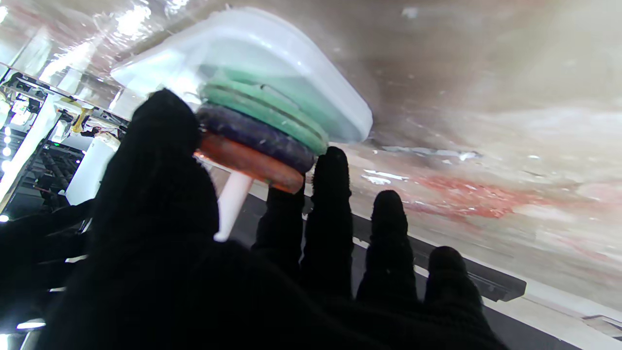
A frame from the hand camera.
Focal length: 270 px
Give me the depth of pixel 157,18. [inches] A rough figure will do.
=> 5
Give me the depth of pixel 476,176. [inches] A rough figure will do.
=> 6
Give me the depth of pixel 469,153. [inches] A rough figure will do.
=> 5
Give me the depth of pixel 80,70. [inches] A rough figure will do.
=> 11
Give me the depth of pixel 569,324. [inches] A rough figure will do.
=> 15
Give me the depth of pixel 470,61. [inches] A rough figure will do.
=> 3
